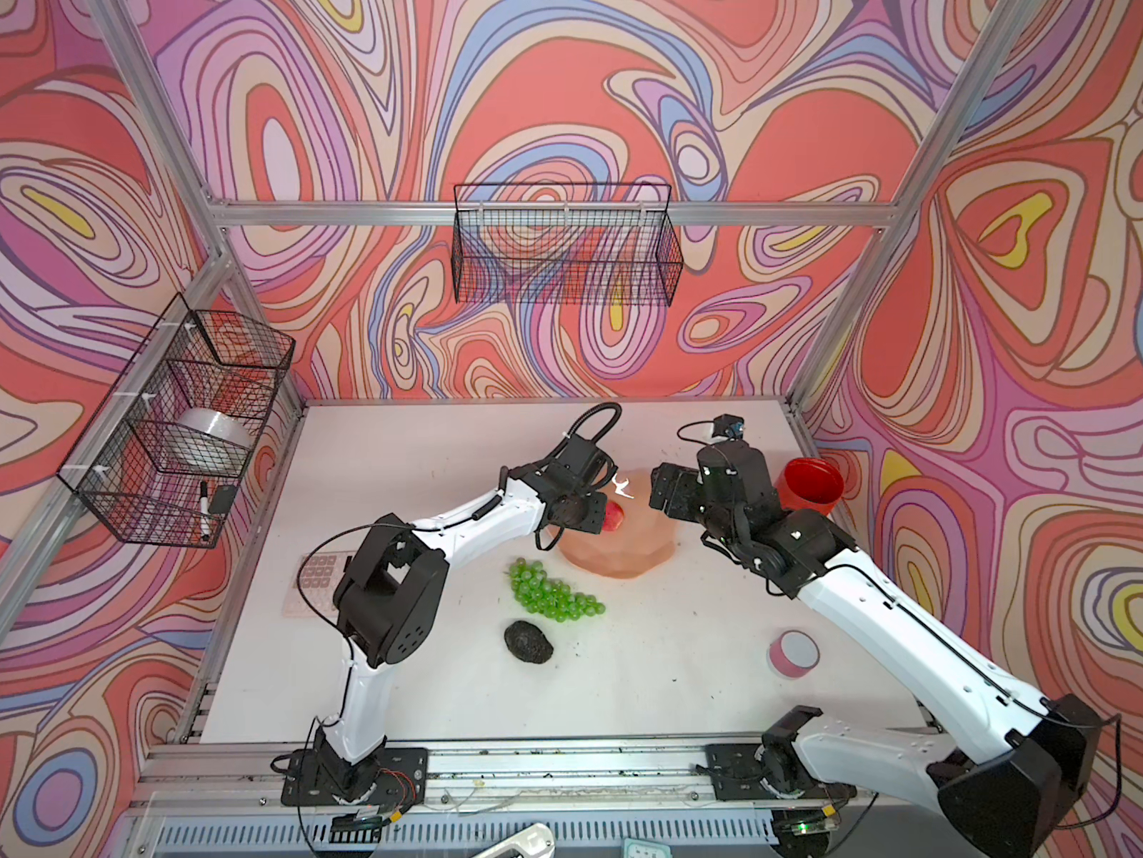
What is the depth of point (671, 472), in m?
0.70
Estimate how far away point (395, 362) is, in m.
1.19
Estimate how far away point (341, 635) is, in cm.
53.5
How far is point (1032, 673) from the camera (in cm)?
69.4
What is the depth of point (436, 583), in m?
0.51
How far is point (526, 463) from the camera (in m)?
0.71
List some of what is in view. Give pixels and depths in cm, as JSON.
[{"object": "green fake grape bunch", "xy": [532, 588], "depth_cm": 87.8}, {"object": "dark fake avocado", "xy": [523, 638], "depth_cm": 82.8}]
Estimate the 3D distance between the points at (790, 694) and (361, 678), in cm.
67.0
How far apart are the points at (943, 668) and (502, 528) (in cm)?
42.1
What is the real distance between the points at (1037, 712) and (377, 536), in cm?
57.0
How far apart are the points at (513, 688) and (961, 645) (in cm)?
59.2
